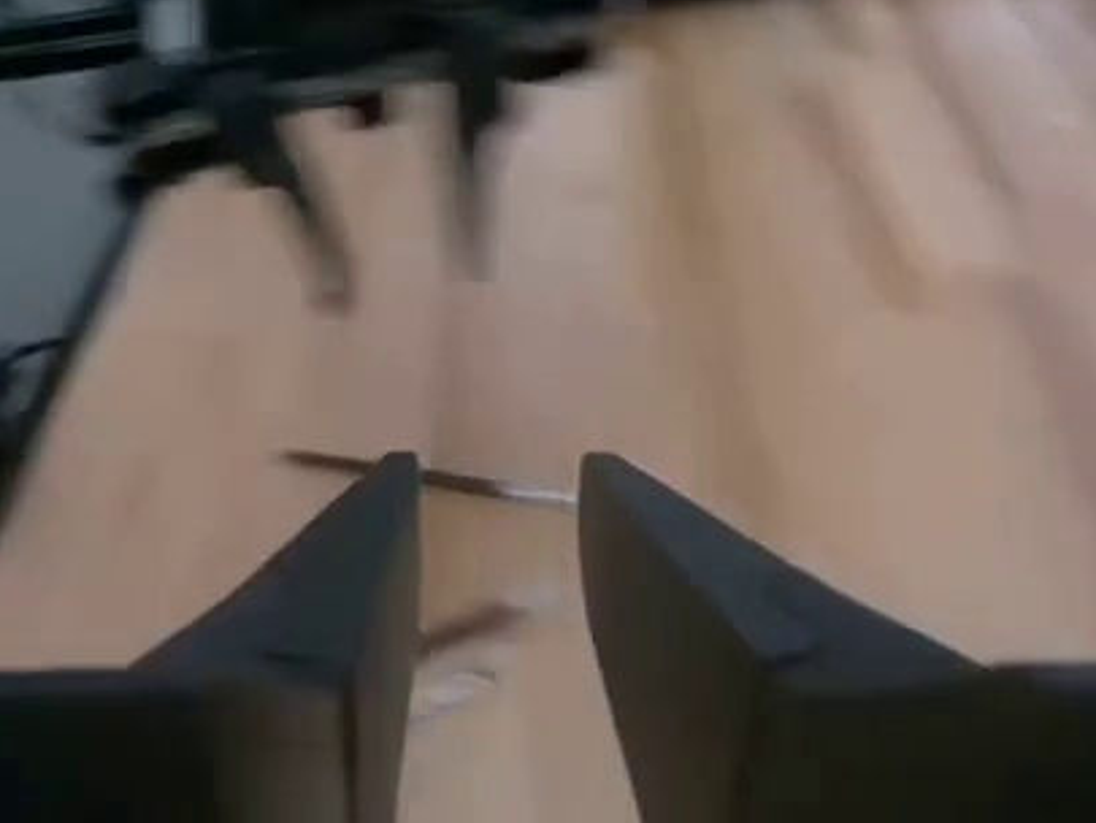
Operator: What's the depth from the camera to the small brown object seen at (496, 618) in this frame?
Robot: 32.6cm
